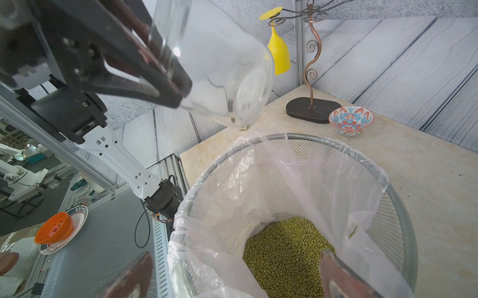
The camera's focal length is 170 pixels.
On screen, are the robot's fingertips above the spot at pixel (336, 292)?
Yes.
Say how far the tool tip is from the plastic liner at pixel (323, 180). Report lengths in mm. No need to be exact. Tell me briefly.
About 203 mm.
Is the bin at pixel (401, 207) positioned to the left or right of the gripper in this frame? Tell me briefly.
Looks like right.
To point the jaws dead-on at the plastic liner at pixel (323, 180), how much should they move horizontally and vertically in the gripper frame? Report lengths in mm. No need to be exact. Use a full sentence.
Move the gripper 129 mm to the right and 51 mm down.
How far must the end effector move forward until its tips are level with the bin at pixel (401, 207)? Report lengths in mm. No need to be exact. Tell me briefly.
56 mm in the pointing direction.
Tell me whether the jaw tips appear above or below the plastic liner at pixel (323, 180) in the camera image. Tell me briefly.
The jaw tips appear below the plastic liner at pixel (323, 180) in the camera image.
